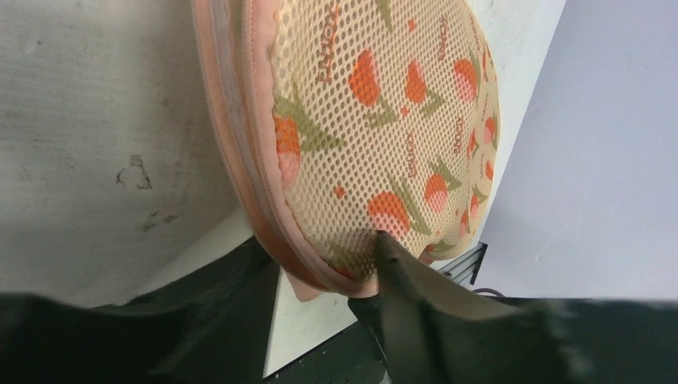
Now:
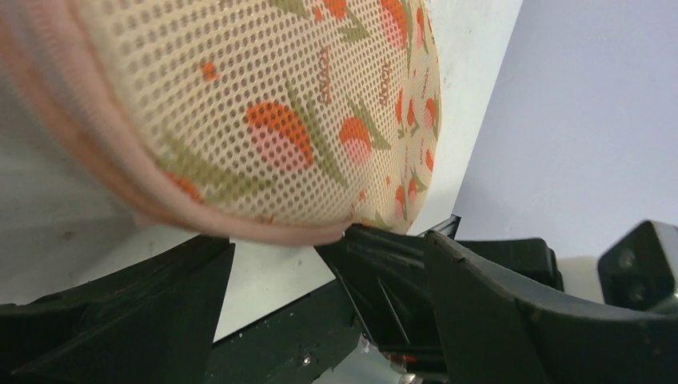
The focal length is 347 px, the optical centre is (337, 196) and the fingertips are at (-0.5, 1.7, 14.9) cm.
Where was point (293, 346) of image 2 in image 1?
[324, 383]
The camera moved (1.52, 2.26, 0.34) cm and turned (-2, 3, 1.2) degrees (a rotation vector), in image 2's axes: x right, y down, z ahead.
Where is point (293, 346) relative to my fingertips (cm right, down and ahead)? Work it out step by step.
In image 1: (324, 383)
Lens distortion: small
Corrected for the turn = (324, 383) rotated by (2, -3, -1.2) degrees = (310, 369)
Disparity in y = 369 - 346 = 23 px
Pixels from centre = 369 - 196 = 173 px
Depth = (focal length * move down - pixels from centre * move ahead) / disparity = (347 * 2.26 - 173 * 0.34) / 23 = (784.22 - 58.82) / 23 = 725.4 / 23 = 31.5 cm
Right of the camera = (x - centre x) * depth / focal length = (293 - 337) * 31.5 / 347 = -4.0 cm
Down from the camera = (y - centre y) * depth / focal length = (346 - 196) * 31.5 / 347 = 13.6 cm
Offset = (right, down, depth) - fingertips = (-4.0, 13.6, 31.5) - (-0.5, 1.7, 14.9) = (-3.5, 11.9, 16.6) cm
Between the fingers? no
